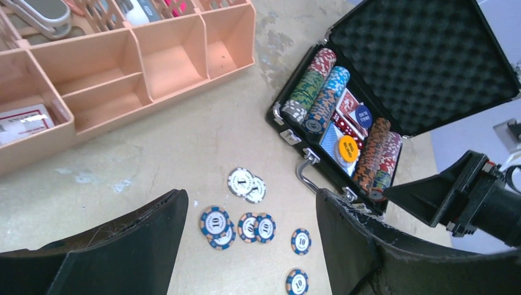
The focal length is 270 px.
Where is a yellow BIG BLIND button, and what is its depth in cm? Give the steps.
Pixel: (348, 147)
Edges: (342, 137), (354, 161)
Apparent size = √((354 − 342)² + (161 − 137)²) = 27 px
Actual size ≈ 4.9 cm
Distance from the camera = focal length × actual size / apparent size = 270 × 4.9 / 27 = 49.0 cm
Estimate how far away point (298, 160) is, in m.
0.445
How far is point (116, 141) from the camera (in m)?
0.295
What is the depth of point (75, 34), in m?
0.288
